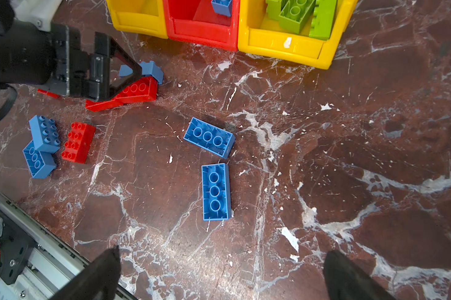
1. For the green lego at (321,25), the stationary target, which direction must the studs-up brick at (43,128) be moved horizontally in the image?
right
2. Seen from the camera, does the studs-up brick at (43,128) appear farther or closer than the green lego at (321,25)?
farther
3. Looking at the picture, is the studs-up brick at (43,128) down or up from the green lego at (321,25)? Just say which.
down
